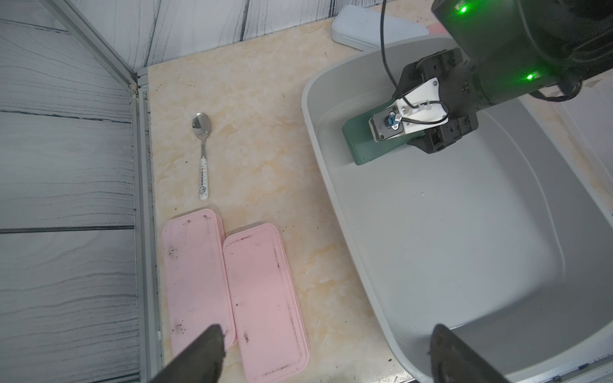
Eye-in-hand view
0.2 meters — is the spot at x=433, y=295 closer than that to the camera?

no

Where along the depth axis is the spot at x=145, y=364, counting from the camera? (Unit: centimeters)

37 centimeters

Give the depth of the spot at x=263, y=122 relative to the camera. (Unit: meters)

0.46 meters

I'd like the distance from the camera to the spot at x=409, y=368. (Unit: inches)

9 inches

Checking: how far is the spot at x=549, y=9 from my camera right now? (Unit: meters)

0.17 meters

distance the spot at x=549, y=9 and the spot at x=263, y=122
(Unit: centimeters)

40 centimeters

